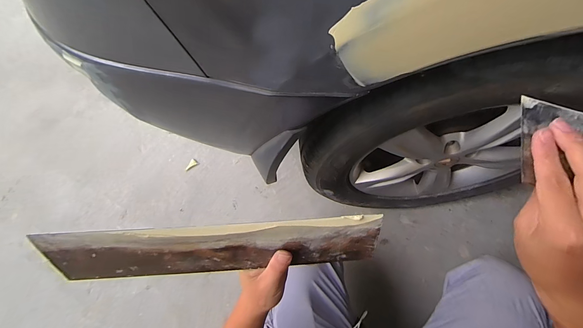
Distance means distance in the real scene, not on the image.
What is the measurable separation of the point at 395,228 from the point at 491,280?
392 millimetres

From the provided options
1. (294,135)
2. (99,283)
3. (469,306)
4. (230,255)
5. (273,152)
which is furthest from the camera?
(99,283)

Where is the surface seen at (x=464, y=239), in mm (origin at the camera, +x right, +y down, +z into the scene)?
(549, 239, 911)

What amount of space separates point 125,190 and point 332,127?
0.844 metres

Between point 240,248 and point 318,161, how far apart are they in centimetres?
32.0

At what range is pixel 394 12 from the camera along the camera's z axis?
9.76 inches

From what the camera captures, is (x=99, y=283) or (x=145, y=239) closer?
(x=145, y=239)

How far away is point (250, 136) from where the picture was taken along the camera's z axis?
19.19 inches

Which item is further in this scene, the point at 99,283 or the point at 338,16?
the point at 99,283

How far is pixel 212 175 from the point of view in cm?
103.1

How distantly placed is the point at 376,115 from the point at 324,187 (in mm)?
280

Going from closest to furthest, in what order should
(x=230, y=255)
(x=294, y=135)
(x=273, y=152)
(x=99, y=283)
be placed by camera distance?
1. (x=230, y=255)
2. (x=294, y=135)
3. (x=273, y=152)
4. (x=99, y=283)

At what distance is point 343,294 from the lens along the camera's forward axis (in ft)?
2.047

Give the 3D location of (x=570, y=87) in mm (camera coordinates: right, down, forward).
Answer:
(409, -112, 420)

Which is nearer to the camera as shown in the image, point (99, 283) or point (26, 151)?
point (99, 283)

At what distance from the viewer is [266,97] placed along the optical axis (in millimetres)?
368

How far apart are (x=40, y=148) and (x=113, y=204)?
42.9 cm

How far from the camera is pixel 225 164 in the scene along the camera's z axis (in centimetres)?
104.6

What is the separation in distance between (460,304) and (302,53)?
584 millimetres

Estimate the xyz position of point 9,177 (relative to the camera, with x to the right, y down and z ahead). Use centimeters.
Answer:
(-105.4, 4.9, 107.1)

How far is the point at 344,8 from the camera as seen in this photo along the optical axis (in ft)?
0.834

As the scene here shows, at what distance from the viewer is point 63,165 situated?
1.077 metres

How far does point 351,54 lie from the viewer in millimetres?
295
